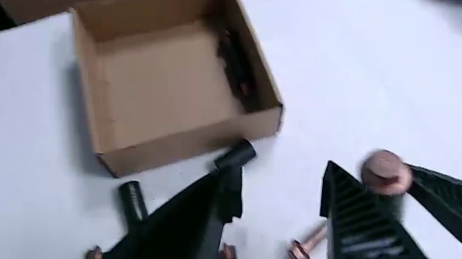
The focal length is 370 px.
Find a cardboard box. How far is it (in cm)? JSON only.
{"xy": [162, 104], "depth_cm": 35.4}
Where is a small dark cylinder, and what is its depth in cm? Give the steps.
Pixel: (131, 196)
Edge pixels: (122, 207), (143, 201)
Apparent size = sqrt((143 - 122)^2 + (207 - 201)^2) = 22 px
Real size: about 1.7 cm
Depth = focal length * real size / apparent size = 370 * 1.7 / 22 = 28.6 cm
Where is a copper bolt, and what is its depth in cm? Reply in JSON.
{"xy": [228, 252], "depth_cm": 28.1}
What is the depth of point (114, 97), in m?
0.357
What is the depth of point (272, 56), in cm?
38.8
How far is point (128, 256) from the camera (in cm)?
8.9
